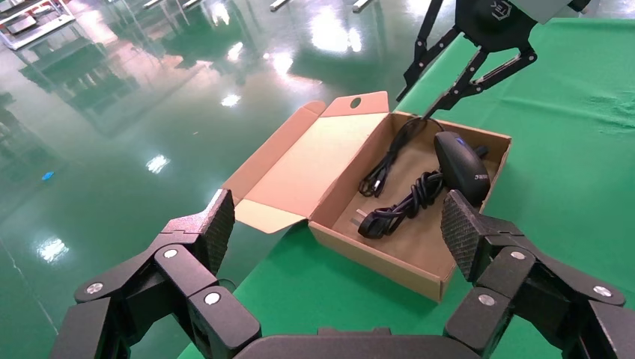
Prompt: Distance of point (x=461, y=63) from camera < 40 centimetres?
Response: No.

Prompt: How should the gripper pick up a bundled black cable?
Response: Grip the bundle gently around its middle and lift slowly so it doesn't snag on other items.

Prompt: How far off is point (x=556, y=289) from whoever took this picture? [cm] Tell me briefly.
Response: Along the camera's viewing axis, point (x=556, y=289) is 9.9 centimetres out.

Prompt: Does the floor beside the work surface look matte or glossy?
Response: Glossy

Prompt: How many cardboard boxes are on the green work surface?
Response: Just one

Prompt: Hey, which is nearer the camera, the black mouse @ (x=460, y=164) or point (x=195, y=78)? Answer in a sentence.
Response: Between the black mouse @ (x=460, y=164) and point (x=195, y=78), the one more in the foreground is the black mouse @ (x=460, y=164).

